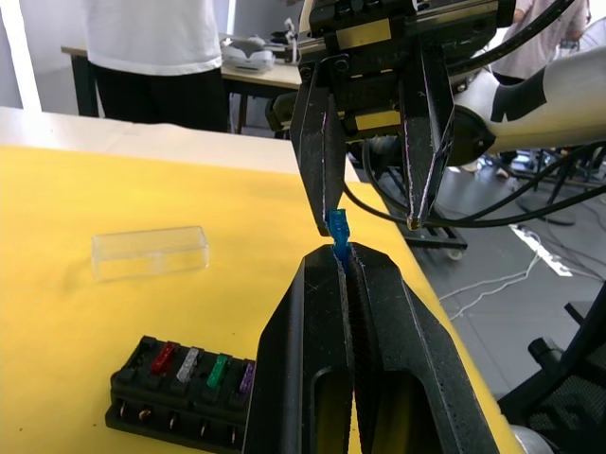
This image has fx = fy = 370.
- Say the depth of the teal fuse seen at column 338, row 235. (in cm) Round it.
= 10
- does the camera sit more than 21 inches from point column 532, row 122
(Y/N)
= N
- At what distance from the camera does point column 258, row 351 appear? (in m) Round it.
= 0.07
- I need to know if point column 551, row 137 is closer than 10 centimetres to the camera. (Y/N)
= N
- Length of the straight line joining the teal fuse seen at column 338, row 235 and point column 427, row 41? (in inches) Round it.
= 3
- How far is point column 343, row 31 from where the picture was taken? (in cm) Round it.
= 14
